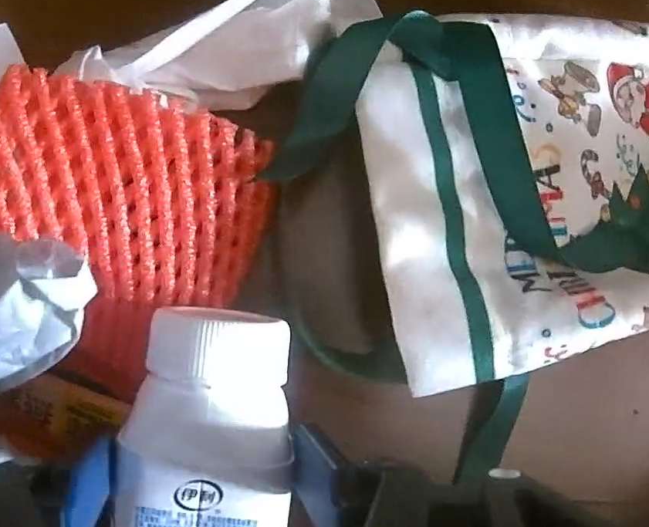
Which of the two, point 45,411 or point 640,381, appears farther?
point 640,381

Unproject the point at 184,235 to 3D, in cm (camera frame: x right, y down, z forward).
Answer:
(-4.3, -0.9, 17.4)

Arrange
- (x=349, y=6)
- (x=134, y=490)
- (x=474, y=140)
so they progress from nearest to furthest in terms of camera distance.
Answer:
1. (x=134, y=490)
2. (x=474, y=140)
3. (x=349, y=6)

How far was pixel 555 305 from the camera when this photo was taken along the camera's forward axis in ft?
0.544

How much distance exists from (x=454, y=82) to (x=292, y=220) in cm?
7.2

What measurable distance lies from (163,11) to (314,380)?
148 millimetres

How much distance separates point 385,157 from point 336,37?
0.172 ft

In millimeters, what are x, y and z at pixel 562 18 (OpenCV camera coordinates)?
(91, -89, 186)

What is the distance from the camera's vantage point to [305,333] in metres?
0.192

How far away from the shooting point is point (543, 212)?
168mm

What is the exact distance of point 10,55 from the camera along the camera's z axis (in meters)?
0.188

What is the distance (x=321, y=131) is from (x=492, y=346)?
85mm

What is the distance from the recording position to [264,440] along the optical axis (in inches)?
4.75

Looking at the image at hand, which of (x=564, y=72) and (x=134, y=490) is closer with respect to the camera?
(x=134, y=490)

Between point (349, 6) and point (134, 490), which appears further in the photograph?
point (349, 6)

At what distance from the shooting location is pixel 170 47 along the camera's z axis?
6.94 inches

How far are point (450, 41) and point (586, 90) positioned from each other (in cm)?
5.4

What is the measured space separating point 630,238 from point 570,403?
6.7 cm

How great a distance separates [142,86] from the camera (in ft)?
0.579

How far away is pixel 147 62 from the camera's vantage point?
0.174 meters

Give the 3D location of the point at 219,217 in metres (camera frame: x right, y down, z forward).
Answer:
(-0.033, -0.015, 0.177)

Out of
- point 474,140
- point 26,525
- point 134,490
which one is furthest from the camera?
point 474,140

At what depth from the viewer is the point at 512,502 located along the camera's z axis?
0.081 meters
